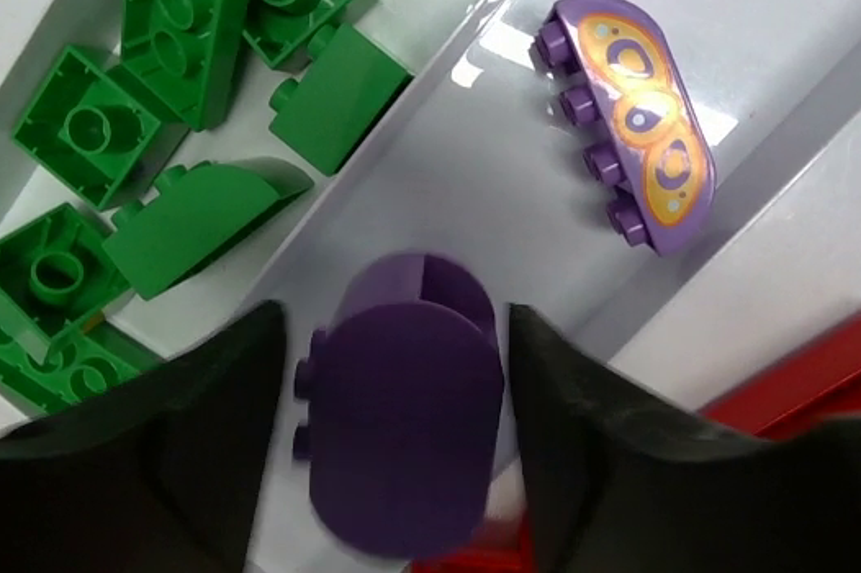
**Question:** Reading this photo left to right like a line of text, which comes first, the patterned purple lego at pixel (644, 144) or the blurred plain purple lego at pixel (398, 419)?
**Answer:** The blurred plain purple lego

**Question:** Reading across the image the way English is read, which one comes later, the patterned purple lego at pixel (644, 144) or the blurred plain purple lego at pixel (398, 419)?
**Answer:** The patterned purple lego

